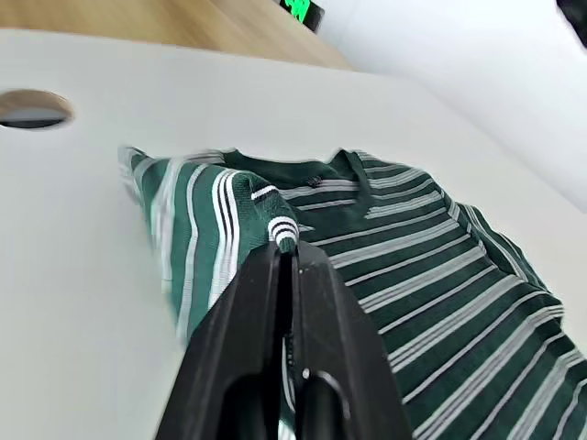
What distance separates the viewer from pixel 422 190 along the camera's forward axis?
0.322 meters

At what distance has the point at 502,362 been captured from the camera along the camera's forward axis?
8.17 inches

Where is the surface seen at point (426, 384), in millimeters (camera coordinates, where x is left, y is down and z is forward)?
(-80, 92, 171)

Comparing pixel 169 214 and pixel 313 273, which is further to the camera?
pixel 169 214

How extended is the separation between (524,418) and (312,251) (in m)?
0.214

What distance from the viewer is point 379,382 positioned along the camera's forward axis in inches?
2.07

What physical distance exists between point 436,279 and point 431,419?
0.113m

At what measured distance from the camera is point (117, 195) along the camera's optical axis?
17.8 cm

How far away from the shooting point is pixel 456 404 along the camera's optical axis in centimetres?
17.0

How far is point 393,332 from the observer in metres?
0.186

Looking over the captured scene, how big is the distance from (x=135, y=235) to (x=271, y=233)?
0.109 metres

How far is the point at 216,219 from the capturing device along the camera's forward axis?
11.9cm

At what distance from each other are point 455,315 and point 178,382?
0.737 feet

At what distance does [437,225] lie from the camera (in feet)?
0.956

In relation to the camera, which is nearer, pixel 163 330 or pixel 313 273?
pixel 313 273

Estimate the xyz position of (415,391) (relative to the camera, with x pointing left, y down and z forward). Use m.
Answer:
(-0.071, 0.093, 0.165)

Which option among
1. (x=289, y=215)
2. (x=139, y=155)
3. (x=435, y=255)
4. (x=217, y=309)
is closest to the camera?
(x=217, y=309)

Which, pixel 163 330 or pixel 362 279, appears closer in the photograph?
pixel 163 330

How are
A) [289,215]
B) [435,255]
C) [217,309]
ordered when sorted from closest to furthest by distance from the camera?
[217,309] → [289,215] → [435,255]

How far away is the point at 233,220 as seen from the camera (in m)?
0.114

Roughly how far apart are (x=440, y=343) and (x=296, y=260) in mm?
171

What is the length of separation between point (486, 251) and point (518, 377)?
0.133 meters

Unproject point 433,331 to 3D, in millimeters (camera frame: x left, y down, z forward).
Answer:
(-99, 69, 200)
